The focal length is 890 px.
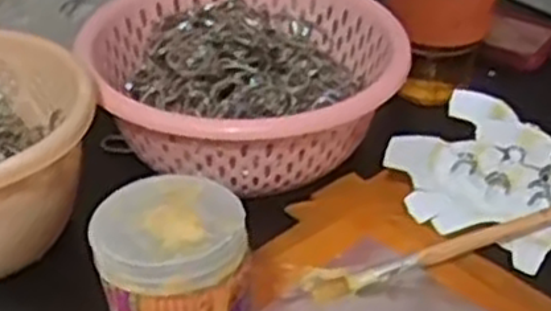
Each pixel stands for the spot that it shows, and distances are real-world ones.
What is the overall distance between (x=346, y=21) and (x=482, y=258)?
0.219 metres

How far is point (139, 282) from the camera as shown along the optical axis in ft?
1.189

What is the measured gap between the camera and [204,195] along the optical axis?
39.6 cm

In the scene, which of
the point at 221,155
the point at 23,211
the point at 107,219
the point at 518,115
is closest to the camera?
the point at 107,219

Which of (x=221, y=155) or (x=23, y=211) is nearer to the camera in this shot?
(x=23, y=211)

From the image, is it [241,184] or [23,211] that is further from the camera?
[241,184]

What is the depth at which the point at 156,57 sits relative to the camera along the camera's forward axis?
64.4 centimetres

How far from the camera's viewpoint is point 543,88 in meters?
0.707

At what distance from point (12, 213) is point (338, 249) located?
0.203 m

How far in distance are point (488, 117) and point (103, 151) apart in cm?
27.9

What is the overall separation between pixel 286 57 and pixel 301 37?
2.6 cm

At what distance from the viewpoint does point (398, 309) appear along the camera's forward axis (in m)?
0.519

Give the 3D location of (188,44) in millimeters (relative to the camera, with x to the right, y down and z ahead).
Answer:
(-63, -80, 660)

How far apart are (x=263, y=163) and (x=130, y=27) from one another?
16.9 cm

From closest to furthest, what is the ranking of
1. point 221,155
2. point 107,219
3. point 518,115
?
point 107,219
point 221,155
point 518,115

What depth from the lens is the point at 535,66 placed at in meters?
0.707

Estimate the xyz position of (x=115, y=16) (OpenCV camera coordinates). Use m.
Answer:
(-0.115, -0.099, 0.656)

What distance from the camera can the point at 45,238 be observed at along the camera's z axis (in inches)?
20.94

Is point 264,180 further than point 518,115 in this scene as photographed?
No

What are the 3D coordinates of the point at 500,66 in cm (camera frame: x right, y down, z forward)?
(18.1, -7.1, 71.5)

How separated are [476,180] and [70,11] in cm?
32.0

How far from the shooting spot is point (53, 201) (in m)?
0.521

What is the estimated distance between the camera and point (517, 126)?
63.5 centimetres
